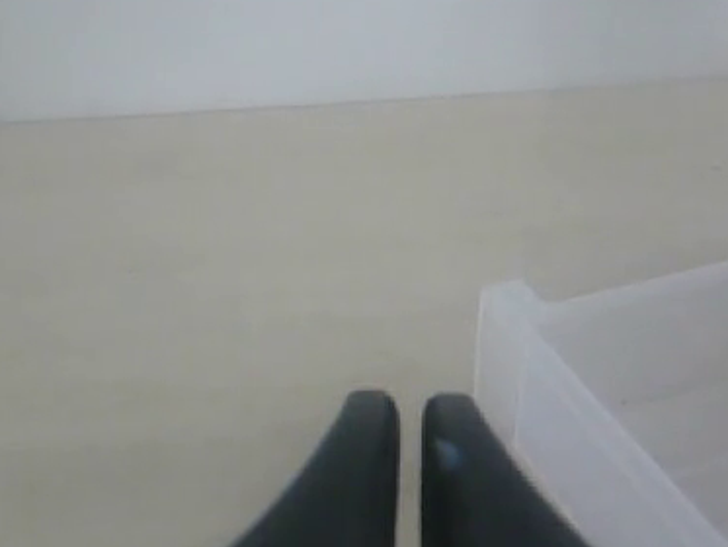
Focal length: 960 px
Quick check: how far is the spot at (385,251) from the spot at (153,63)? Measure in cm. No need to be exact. Looks like 17 cm.
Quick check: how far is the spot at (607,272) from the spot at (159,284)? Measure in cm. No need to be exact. Looks like 16 cm.
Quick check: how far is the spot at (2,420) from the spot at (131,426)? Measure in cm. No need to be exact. Looks like 4 cm.
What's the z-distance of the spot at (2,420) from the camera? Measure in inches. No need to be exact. Depth: 12 in.
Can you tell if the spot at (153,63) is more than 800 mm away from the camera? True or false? False.
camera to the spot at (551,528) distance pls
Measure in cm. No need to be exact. I'd estimate 8 cm.
